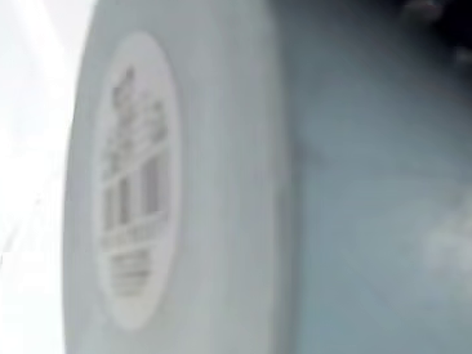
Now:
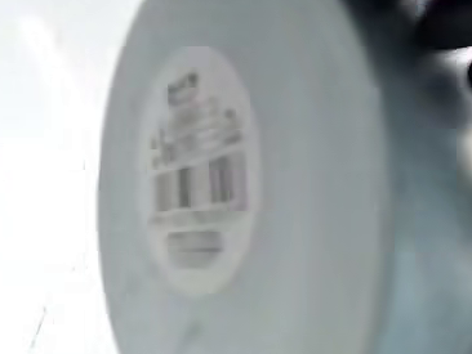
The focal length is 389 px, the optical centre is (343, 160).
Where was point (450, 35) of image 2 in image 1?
on the gripper
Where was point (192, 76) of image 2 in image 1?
moved
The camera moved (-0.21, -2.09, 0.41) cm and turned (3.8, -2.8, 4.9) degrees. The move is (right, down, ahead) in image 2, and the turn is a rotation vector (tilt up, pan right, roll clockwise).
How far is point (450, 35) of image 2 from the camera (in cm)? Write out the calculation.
Match in image 1: it moves with the camera, so can't triangulate
Estimated depth ≈ 6.0 cm
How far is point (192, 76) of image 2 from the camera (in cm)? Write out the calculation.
Match in image 1: it moved, so can't triangulate
Estimated depth ≈ 8.6 cm
